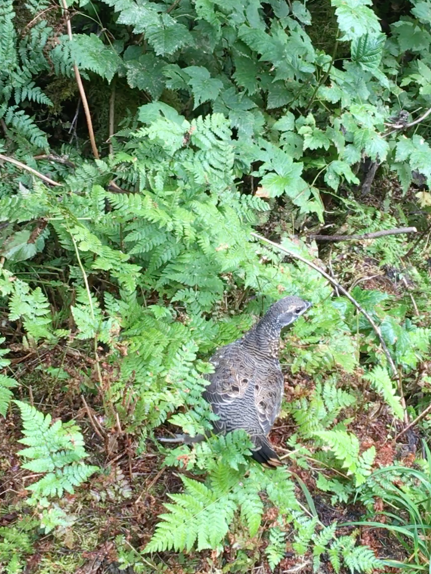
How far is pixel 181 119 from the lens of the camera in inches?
147

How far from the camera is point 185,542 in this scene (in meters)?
2.34

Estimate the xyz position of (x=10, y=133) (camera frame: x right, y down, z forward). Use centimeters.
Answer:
(-145, -109, 374)

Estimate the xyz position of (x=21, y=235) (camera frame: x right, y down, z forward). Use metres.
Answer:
(-1.18, -0.31, 3.22)

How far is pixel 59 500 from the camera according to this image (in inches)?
103

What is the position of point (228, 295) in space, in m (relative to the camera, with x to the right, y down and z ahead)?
(0.09, 0.06, 3.68)

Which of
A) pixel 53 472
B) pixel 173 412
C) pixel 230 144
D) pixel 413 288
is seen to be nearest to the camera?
pixel 53 472

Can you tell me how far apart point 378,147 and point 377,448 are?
229 cm

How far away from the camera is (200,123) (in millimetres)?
3403

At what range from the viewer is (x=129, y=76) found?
3.71 meters

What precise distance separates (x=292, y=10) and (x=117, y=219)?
236 cm

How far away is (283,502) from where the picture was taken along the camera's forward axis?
2488mm

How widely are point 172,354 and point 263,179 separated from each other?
168cm

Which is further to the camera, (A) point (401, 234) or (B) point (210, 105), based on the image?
(A) point (401, 234)

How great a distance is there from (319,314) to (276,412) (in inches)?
28.9

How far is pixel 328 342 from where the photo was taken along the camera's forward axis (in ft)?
10.7

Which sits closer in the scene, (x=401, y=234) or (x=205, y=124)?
(x=205, y=124)

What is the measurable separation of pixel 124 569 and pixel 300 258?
2.02 meters

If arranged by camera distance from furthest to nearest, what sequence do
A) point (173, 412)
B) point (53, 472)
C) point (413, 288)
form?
point (413, 288)
point (173, 412)
point (53, 472)

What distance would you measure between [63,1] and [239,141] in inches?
58.8

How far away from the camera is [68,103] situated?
423 centimetres

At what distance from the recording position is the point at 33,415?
97.5 inches

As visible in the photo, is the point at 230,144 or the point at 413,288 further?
the point at 413,288
